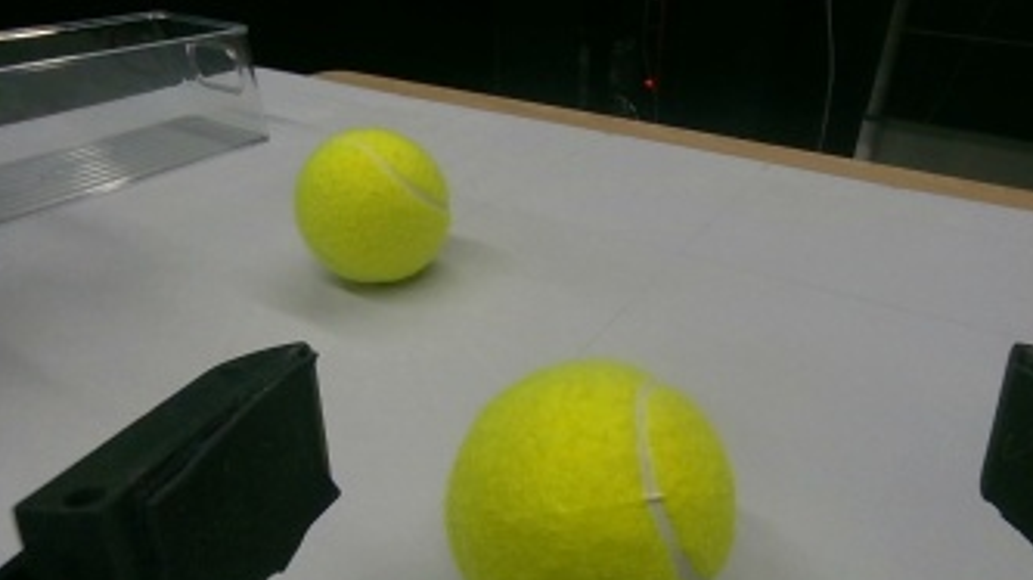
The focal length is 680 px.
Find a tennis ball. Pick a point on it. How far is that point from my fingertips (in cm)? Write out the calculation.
Where the fingertips would meet: at (650, 386), depth ≈ 11.2 cm
Tennis ball: at (590, 482), depth ≈ 12.7 cm
Ahead = object depth - fingertip depth = 12.7 - 11.2 = 1.5 cm
Right of the fingertips ≈ -1.0 cm
Down from the fingertips ≈ 1.9 cm
Straight-line distance = √(ahead² + right² + down²) = √(1.5² + (-1.0)² + 1.9²) = 2.6 cm
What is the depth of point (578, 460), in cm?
12.9
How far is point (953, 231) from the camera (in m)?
0.36
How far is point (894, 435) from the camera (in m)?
0.23
